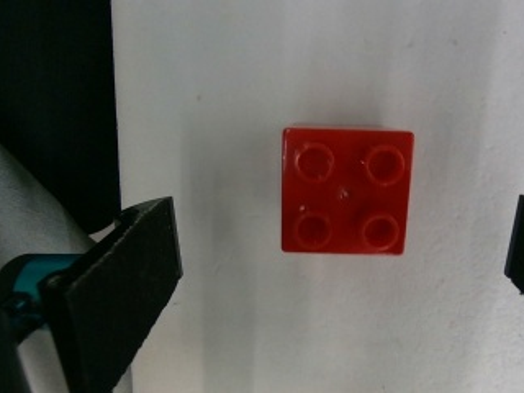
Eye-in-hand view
estimated width of the red block: 3.1 centimetres
